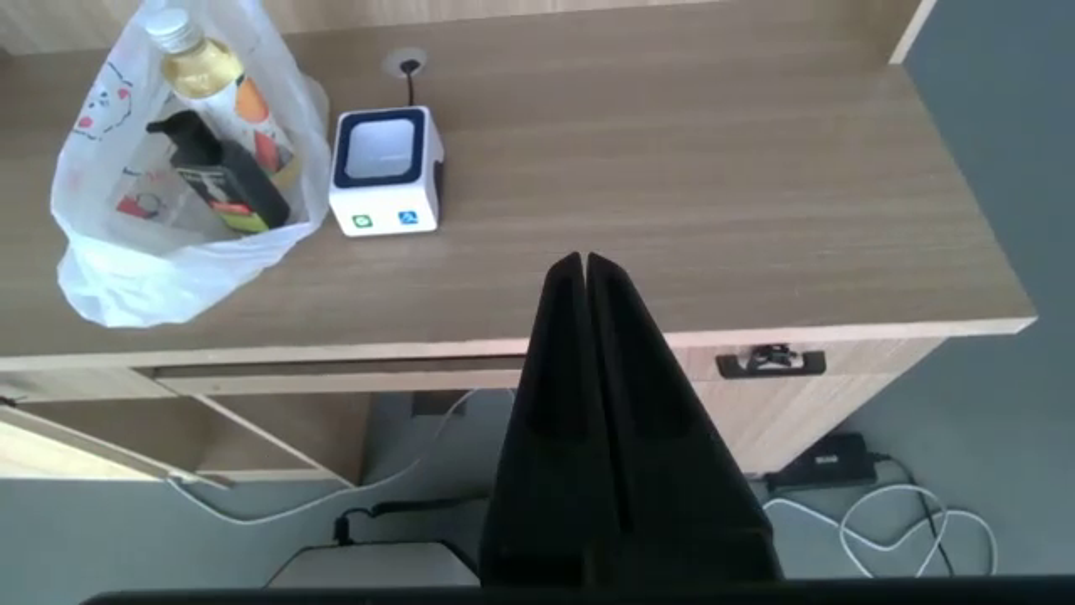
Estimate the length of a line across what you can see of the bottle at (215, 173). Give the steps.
Physical size ≈ 6.2 cm
Opposite edges: (196, 192), (243, 148)
Size in pixels = √((243 − 196)² + (192 − 148)²) = 64 px
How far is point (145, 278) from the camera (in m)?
0.442
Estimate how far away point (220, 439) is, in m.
1.068
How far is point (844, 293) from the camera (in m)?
0.478
